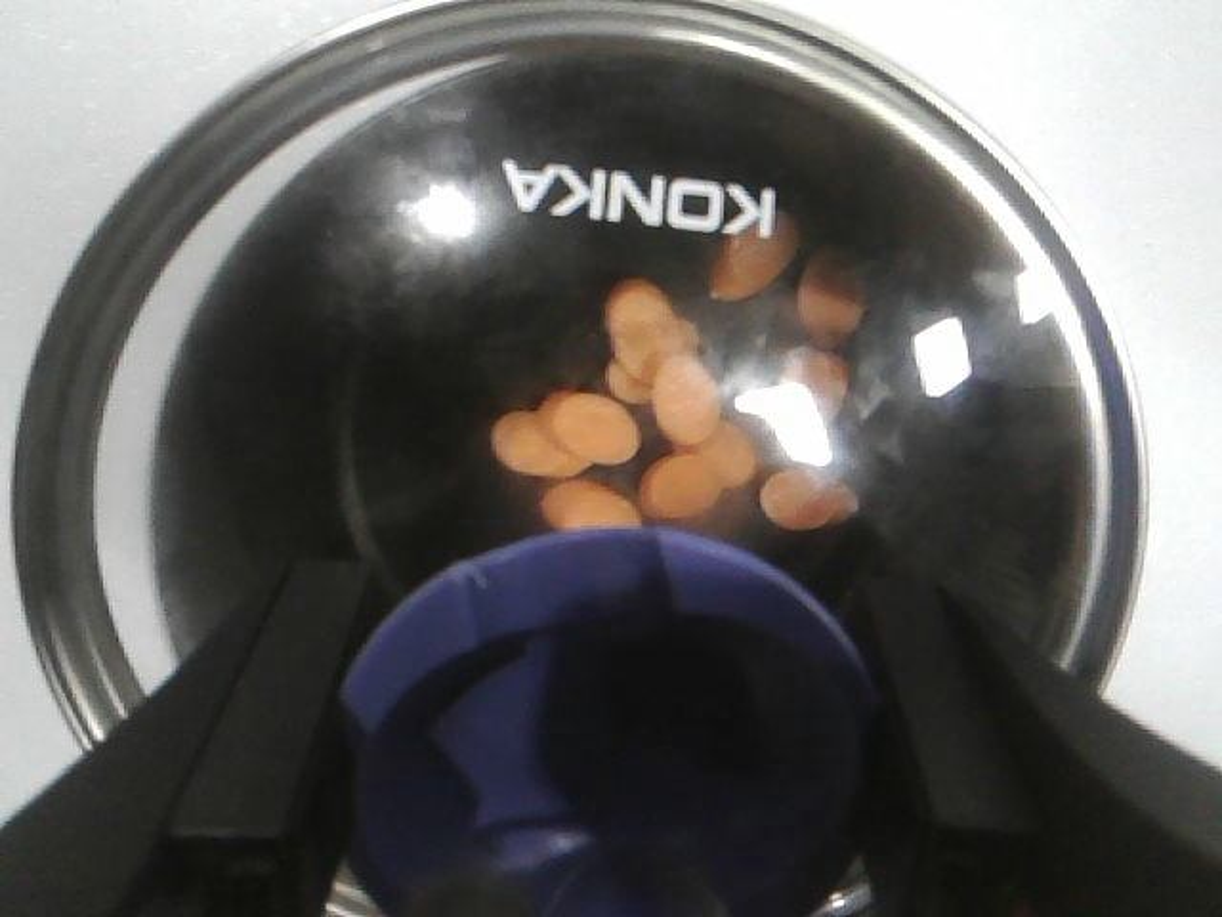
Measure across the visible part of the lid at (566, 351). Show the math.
Real size ≈ 18.0 cm
Edge pixels: (31, 384), (1102, 319)
Size in pixels = √((1102 − 31)² + (384 − 319)²) = 1073 px
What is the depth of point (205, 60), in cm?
23.5
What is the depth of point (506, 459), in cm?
23.8
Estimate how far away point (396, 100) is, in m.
0.209
